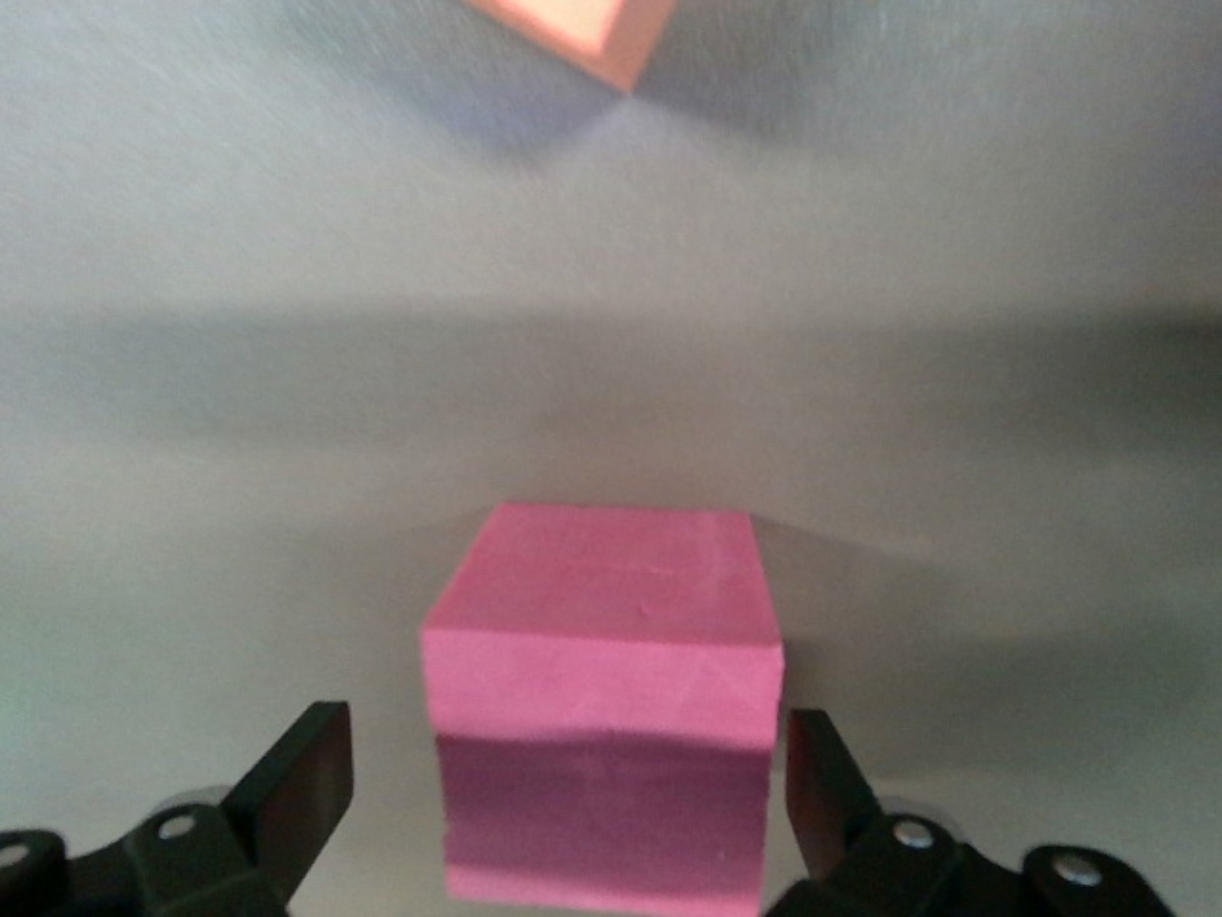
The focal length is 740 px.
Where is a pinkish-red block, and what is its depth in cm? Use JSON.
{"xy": [602, 612], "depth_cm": 12.6}
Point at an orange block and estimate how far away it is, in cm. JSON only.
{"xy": [575, 29], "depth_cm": 10.2}
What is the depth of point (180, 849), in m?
0.099
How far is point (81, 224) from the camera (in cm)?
16.1
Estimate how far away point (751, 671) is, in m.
0.118
